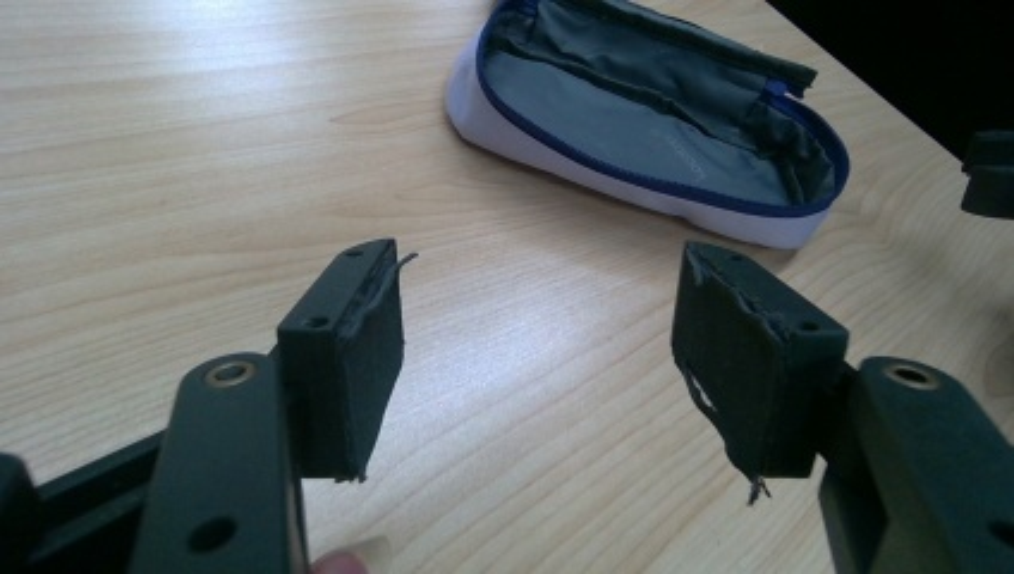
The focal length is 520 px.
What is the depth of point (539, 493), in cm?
18.1
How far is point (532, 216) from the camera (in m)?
0.25
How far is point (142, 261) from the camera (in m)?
0.19
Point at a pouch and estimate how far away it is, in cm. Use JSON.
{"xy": [603, 92], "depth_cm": 32.0}
